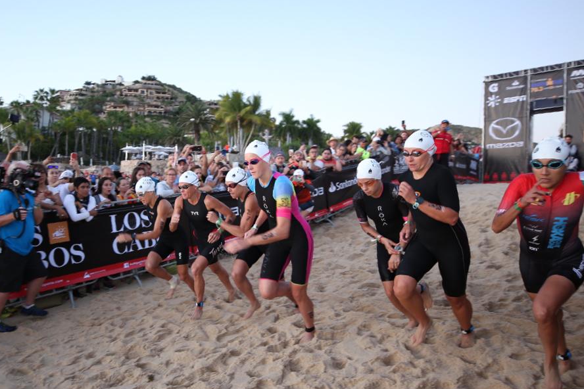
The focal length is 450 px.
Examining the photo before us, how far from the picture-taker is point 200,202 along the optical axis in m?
6.01

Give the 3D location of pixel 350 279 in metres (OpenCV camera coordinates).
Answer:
(0.92, 1.38, 7.25)

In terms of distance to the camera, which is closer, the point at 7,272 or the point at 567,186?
the point at 567,186

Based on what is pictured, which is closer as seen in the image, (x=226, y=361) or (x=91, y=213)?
(x=226, y=361)

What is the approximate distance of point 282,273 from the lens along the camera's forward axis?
199 inches

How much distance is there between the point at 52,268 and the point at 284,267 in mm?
3777

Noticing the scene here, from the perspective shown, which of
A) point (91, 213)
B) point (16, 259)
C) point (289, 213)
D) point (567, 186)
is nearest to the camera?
point (567, 186)

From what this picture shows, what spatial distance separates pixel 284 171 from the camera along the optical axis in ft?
33.7

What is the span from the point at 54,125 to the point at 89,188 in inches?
2831

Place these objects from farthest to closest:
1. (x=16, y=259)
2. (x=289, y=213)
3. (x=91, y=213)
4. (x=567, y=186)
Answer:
(x=91, y=213)
(x=16, y=259)
(x=289, y=213)
(x=567, y=186)

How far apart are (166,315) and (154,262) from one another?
759 millimetres

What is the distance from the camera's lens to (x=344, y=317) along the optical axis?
17.6 feet

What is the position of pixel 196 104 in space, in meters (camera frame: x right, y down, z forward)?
(-15.70, -14.60, 73.03)

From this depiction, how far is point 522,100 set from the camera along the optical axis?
17245 mm

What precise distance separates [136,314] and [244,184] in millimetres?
2505

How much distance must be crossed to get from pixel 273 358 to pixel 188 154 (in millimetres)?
6169

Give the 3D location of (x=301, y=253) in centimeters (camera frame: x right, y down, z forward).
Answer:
(9, 64, 480)

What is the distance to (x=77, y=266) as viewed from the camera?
265 inches

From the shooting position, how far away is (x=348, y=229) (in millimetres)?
11090

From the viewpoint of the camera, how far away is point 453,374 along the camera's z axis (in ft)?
12.5

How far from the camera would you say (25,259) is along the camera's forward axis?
224 inches

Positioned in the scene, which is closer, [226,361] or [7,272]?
[226,361]

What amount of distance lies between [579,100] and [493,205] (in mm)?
8487
